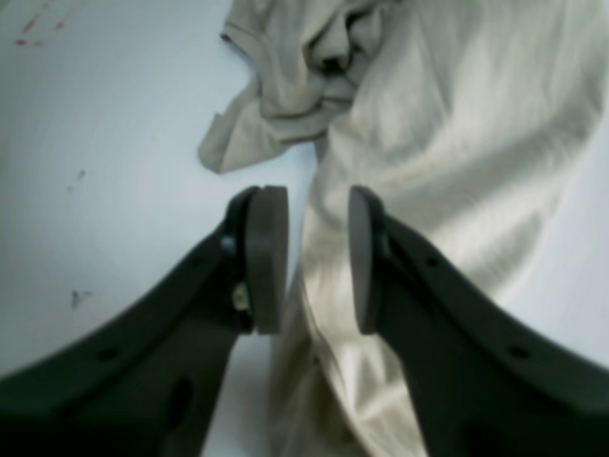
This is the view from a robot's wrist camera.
What's nearer the camera in this picture, point (x=53, y=309) or point (x=14, y=125)?
Point (x=53, y=309)

Camera-to-point (x=57, y=200) range? A rough figure will do.
0.31 meters

How do point (x=278, y=148) and point (x=72, y=77) compare, which is closer to the camera?
Point (x=278, y=148)

Estimate the distance between the camera and point (x=144, y=256). A rough figure will do.
0.27 meters

the depth at point (x=17, y=202)? A rough figure will do.
0.31 meters

